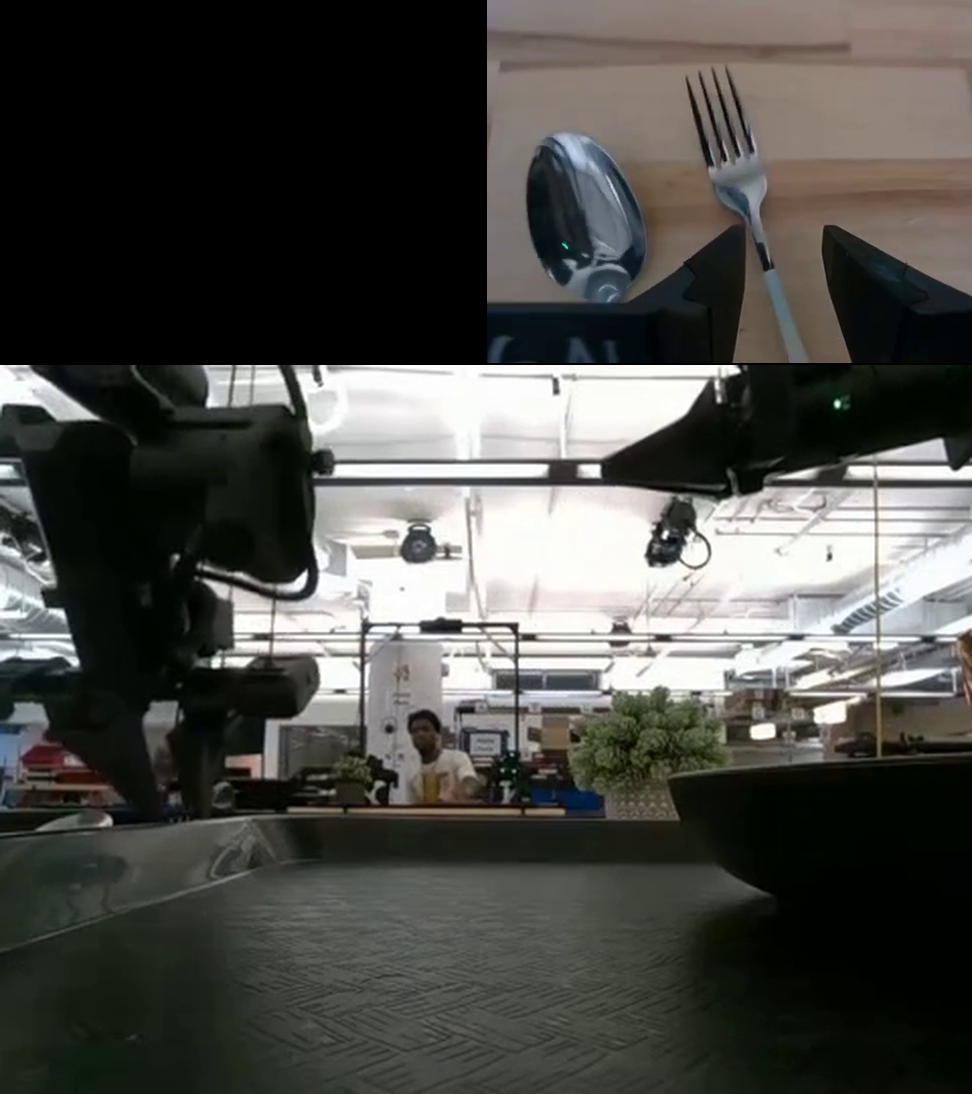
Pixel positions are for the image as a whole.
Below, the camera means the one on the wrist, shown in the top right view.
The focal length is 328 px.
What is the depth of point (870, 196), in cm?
12.7
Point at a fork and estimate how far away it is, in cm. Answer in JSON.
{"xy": [738, 180], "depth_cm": 12.6}
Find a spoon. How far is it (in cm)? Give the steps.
Location: (585, 216)
Endpoints: (528, 227), (640, 208)
Size in the image = √((640 − 528)² + (227 − 208)²) = 114 px
Physical size ≈ 3.9 cm
Depth = focal length × physical size / size in the image = 328 × 3.9 / 114 = 11.2 cm
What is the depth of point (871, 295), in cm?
7.1
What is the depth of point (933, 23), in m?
0.14
